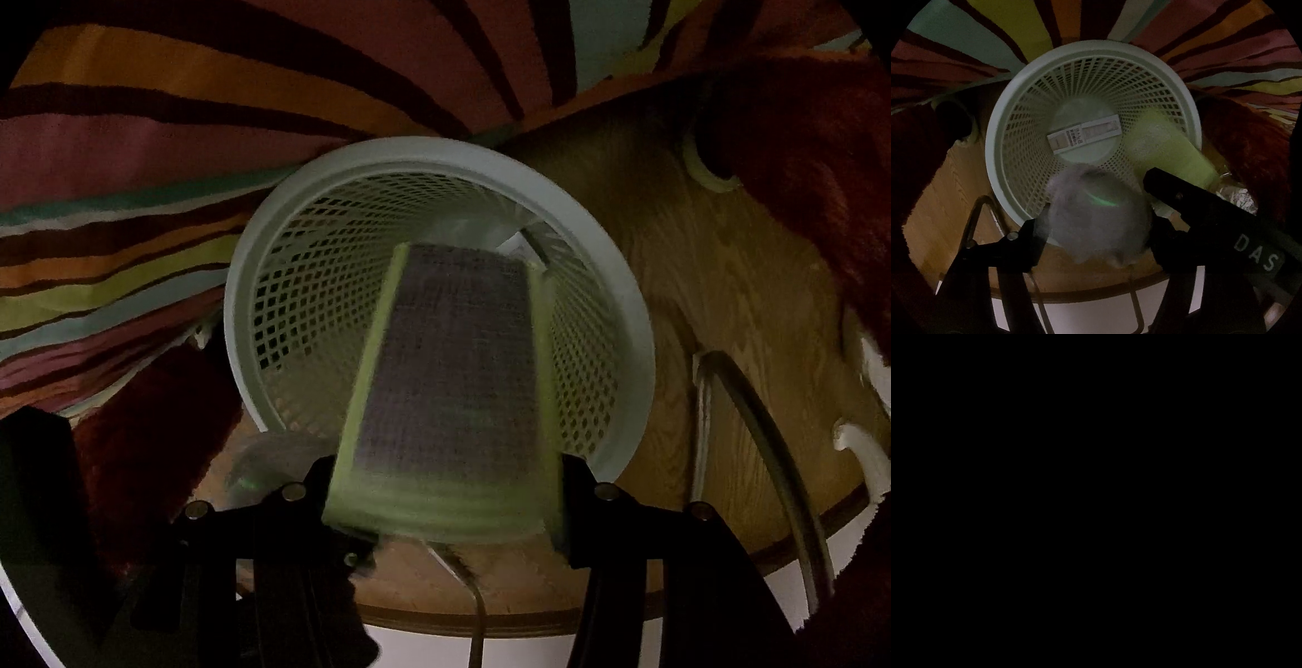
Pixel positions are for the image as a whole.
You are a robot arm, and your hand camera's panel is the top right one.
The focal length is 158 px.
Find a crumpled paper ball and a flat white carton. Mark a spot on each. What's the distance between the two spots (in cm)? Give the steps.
Crumpled paper ball: pixel (1096, 220), depth ≈ 8.2 cm
Flat white carton: pixel (1084, 138), depth ≈ 34.4 cm
Offset in the image plane ≈ 9.8 cm
Depth offset = 34.4 - 8.2 = 26.2 cm
Straight-line distance = √(offset in the image plane² + depth offset²) = √(9.8² + 26.2²) = 28.0 cm
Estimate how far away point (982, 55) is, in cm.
7.8
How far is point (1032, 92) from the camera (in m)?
0.141
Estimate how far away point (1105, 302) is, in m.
0.583
